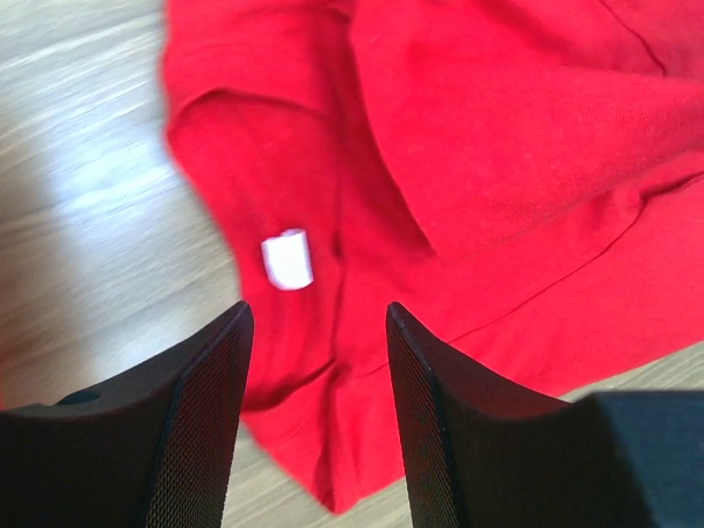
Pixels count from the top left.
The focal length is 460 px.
How should I move, left or right, to get my gripper in line with the point at column 288, row 260? Return JSON. -> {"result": "left"}
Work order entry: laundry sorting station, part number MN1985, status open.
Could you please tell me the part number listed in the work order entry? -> MN1985
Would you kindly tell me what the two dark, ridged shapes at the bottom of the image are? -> The gripper's fingers
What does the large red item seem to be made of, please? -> Soft fabric
Find the depth of the point at column 288, row 260. Give it in cm. Return JSON. -> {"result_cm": 20.6}
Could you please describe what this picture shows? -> A crumpled red garment or cloth with a small white patch lies on a pale wood-look surface, with two black gripper fingers in the foreground.
